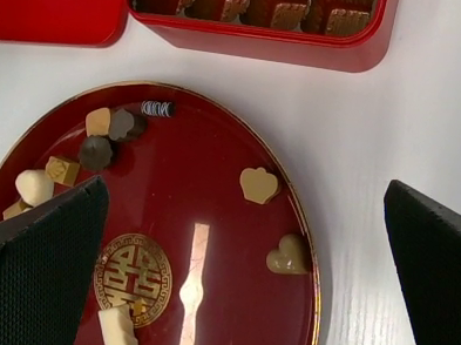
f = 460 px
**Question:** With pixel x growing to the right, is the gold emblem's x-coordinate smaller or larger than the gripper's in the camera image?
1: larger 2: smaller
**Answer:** 2

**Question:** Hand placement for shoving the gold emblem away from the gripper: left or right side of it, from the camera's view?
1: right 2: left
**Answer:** 1

